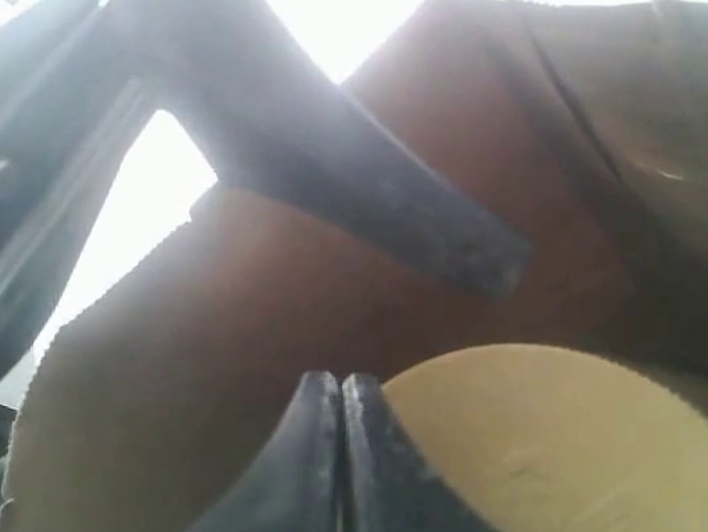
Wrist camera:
Q1. Work out how far the spot at pixel [256, 498] is from the camera's viewpoint. Reply in plain English.
A1. The spot at pixel [256, 498] appears at a camera distance of 0.077 meters.

Q2. Measure how far the spot at pixel [390, 441] and the spot at pixel [367, 494] are from each other. Reply in plain English.
A2. The segment joining the spot at pixel [390, 441] and the spot at pixel [367, 494] has a length of 0.013 meters.

Q3. What is the depth value of the spot at pixel [367, 494]? Reply in plain English.
A3. The estimated depth of the spot at pixel [367, 494] from the camera is 0.079 meters.

Q4. So how far away from us is the spot at pixel [359, 459] in this picture? Reply in plain English.
A4. From the viewpoint of this photo, the spot at pixel [359, 459] is 0.087 meters away.

Q5. Is the spot at pixel [390, 441] less than 0.2 meters out from the lens?
A5. Yes

Q6. Compute the depth of the spot at pixel [422, 523] in camera coordinates. Reply in plain English.
A6. Looking through the camera, the spot at pixel [422, 523] is about 0.072 meters away.

